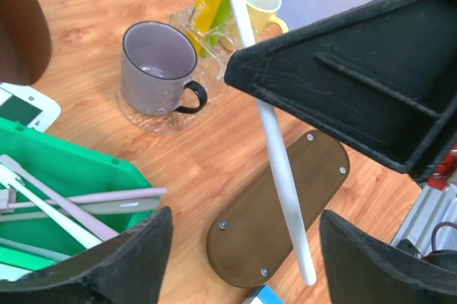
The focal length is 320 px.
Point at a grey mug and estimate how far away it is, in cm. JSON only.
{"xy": [159, 56], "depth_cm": 43.2}
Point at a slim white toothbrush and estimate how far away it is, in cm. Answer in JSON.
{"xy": [4, 175], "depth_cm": 31.7}
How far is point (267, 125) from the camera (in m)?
0.142
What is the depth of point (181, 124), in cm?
45.8
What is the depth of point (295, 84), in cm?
12.3
